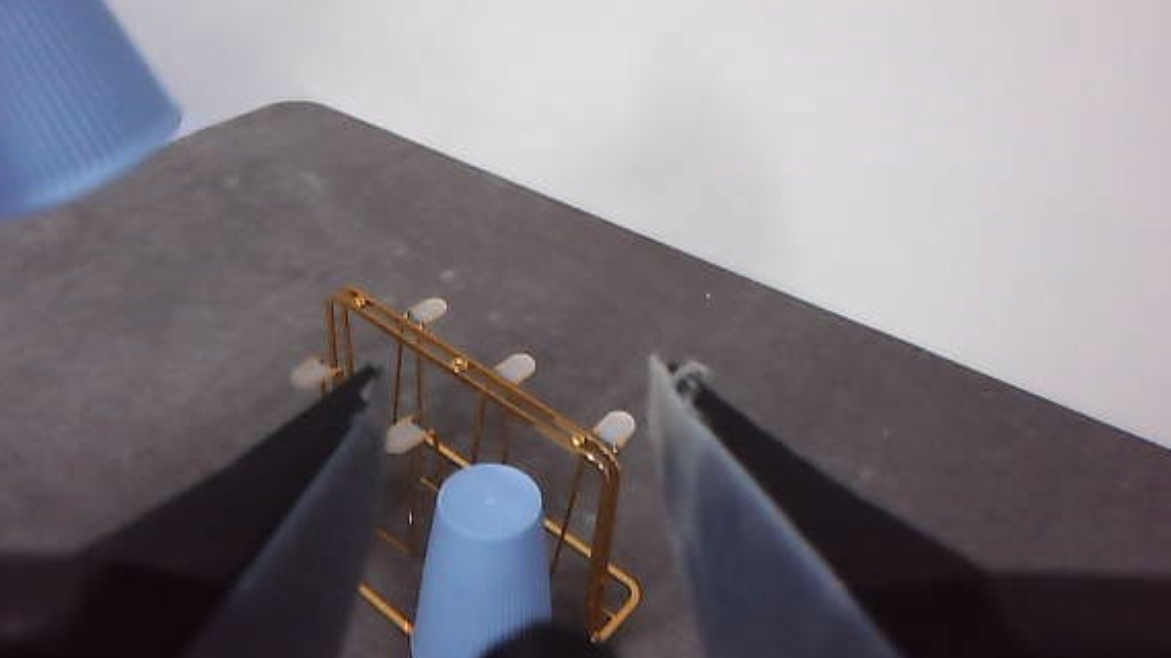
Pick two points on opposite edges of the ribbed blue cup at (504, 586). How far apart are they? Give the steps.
True size ≈ 6.9 cm
Edges: (425, 572), (548, 594)
Size in pixels = sqrt((548 - 425)^2 + (594 - 572)^2) = 125 px
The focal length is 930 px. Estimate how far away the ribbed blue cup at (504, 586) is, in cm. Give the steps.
Depth = focal length * true size / size in pixels = 930 * 6.9 / 125 = 51.3 cm
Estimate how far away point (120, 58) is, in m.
0.269
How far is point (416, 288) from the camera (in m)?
0.869
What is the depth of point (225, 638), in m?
0.075
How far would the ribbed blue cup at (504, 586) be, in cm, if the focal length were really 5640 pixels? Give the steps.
Depth = focal length * true size / size in pixels = 5640 * 6.9 / 125 = 311.3 cm
